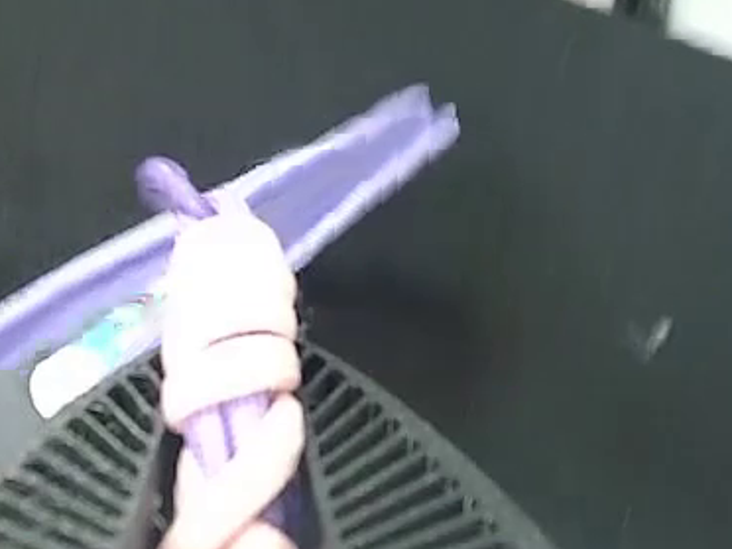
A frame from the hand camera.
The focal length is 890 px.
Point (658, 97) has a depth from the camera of 45.1 cm.
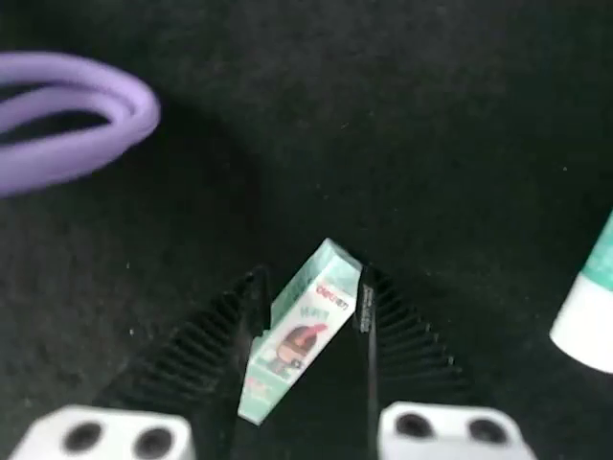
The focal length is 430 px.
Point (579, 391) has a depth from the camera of 13.6 cm.
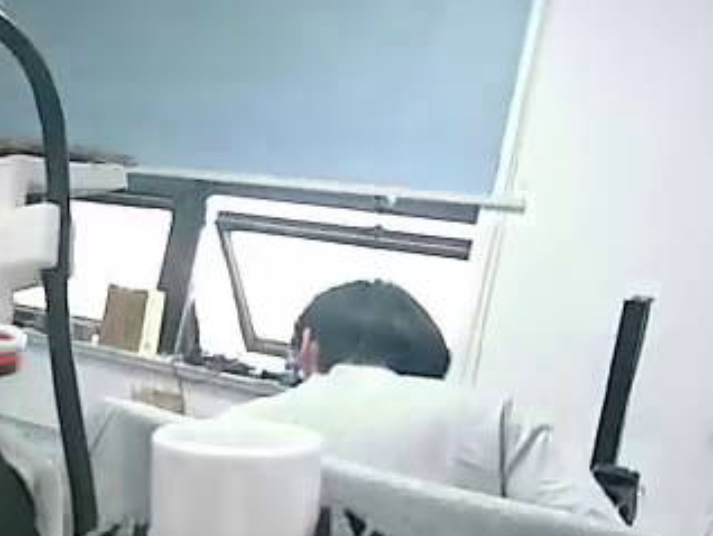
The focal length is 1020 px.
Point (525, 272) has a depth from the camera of 214.2 cm.
